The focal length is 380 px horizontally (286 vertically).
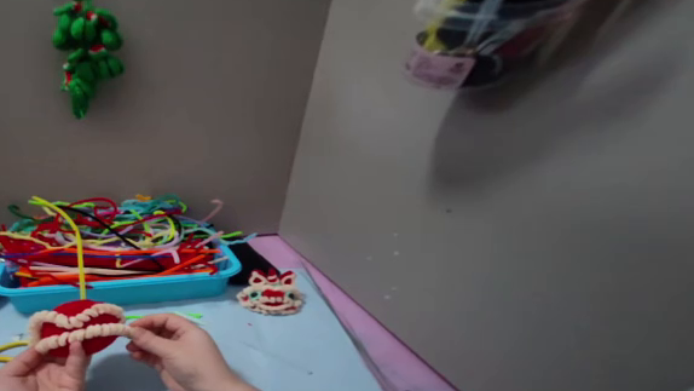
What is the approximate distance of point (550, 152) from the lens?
1.373ft

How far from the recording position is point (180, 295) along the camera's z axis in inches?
19.96

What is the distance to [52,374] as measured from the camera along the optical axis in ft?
0.80

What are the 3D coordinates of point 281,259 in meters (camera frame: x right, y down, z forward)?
(-0.094, 0.139, 0.704)

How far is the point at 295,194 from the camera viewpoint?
756 millimetres

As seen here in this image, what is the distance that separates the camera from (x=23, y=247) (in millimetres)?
430

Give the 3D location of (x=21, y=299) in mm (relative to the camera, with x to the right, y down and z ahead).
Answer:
(-411, 164, 382)

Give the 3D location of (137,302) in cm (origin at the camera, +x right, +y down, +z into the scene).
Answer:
(-26.3, 18.3, 46.2)

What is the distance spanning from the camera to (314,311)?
1.860ft

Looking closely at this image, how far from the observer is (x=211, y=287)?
0.54m

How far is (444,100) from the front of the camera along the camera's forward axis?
0.50m

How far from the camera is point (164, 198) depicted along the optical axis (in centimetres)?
64.0
